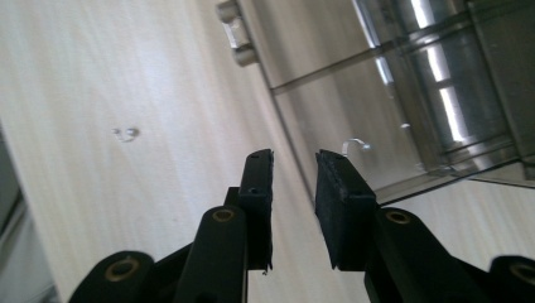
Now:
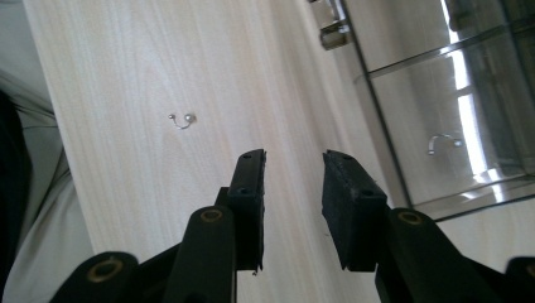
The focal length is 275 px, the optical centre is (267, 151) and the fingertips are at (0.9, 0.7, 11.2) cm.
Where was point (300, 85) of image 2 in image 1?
[234, 96]
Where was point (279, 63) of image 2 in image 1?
[213, 77]
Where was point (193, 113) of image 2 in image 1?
[135, 127]
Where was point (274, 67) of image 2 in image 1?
[209, 80]
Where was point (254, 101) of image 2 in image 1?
[192, 113]
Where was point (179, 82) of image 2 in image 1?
[121, 99]
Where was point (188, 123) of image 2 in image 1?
[131, 136]
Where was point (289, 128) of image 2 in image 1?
[225, 136]
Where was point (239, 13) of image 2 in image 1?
[173, 31]
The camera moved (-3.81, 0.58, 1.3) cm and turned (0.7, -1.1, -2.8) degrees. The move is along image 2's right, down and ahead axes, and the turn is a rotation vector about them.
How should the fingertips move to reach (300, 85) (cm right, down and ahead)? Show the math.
Match in image 1: (234, 96)
Lens distortion: small
Without the rotation = (234, 96) rotated by (-0.7, 1.1, 2.8) degrees = (242, 98)
Shift in x = 242 - 300 = -58 px
Pixels from centre = 242 - 267 = -25 px
Depth = (focal length × move right - pixels from centre × move ahead) / shift = (275 × (-3.81) - (-25) × 1.3) / (-58) = (-1047.75 - (-32.5)) / (-58) = -1015.25 / (-58) = 17.5 cm
Right of the camera = (x - centre x) × depth / focal length = (300 - 267) × 17.5 / 275 = 2.1 cm
Down from the camera = (y - centre y) × depth / focal length = (85 - 151) × 17.5 / 275 = -4.2 cm
From the fingertips = (right, down, depth) - fingertips = (2.1, -4.2, 17.5) - (0.9, 0.7, 11.2) = (1.2, -4.9, 6.3) cm
Would the fingertips close on that exact spot? no
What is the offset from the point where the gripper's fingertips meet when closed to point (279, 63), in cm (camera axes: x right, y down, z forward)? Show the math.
Match in image 1: (213, 77)
Lens distortion: small
Without the rotation = (213, 77) rotated by (-0.7, 1.1, 2.8) degrees = (222, 78)
Shift in x = 222 - 279 = -57 px
Pixels from centre = 222 - 267 = -45 px
Depth = (focal length × move right - pixels from centre × move ahead) / shift = (275 × (-3.81) - (-45) × 1.3) / (-57) = (-1047.75 - (-58.5)) / (-57) = -989.25 / (-57) = 17.4 cm
Right of the camera = (x - centre x) × depth / focal length = (279 - 267) × 17.4 / 275 = 0.8 cm
Down from the camera = (y - centre y) × depth / focal length = (63 - 151) × 17.4 / 275 = -5.6 cm
From the fingertips = (right, down, depth) - fingertips = (0.8, -5.6, 17.4) - (0.9, 0.7, 11.2) = (-0.1, -6.3, 6.2) cm
Would the fingertips close on that exact spot? no
